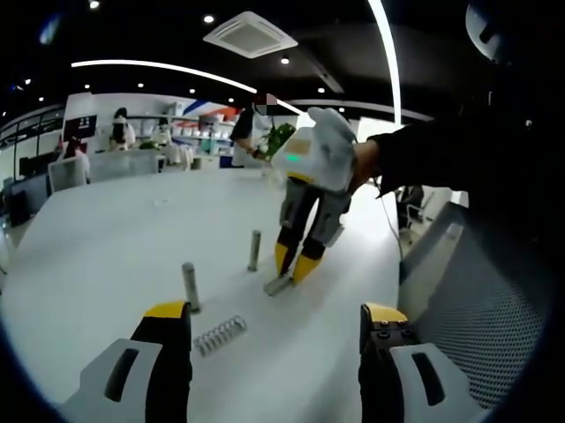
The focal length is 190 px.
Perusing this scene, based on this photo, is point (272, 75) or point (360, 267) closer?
point (360, 267)

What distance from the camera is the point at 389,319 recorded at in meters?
0.077

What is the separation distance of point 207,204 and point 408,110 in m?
4.679

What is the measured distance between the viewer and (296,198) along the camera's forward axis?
22.9cm

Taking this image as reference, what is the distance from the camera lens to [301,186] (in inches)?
8.83

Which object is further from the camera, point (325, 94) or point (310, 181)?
point (325, 94)

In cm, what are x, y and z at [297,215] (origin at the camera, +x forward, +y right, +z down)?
(22.9, 2.0, -0.4)

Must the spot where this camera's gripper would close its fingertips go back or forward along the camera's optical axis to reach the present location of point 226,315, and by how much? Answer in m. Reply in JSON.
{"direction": "forward", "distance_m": 0.056}

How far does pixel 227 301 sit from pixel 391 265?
30.6 centimetres

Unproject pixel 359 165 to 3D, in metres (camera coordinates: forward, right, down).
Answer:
(0.212, 0.099, -0.067)

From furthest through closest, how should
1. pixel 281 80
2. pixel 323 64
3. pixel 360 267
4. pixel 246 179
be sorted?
pixel 281 80
pixel 323 64
pixel 246 179
pixel 360 267

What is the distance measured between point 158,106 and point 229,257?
4.978 meters

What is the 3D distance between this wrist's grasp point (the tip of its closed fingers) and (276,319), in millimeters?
81

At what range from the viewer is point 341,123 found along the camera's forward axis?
14.0 centimetres

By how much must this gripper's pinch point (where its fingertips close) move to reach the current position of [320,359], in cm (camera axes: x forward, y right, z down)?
(1.8, 3.3, 7.2)

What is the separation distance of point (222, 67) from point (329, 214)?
14.150 ft

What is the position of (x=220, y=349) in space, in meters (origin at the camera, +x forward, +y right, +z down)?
(0.131, -0.054, 0.117)

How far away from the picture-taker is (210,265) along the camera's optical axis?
0.249m

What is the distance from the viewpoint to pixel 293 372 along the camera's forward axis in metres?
0.120

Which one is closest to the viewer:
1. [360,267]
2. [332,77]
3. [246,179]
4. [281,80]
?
[360,267]

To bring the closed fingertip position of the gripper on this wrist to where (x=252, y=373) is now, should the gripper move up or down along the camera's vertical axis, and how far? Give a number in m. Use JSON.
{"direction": "down", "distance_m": 0.070}

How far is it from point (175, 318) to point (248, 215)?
401 mm

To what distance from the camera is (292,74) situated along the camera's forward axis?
315.6cm

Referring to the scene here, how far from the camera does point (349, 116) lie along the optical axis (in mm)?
4233

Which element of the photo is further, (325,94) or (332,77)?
(325,94)

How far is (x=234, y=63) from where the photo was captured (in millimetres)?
2698

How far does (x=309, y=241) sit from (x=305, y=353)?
5.02 inches
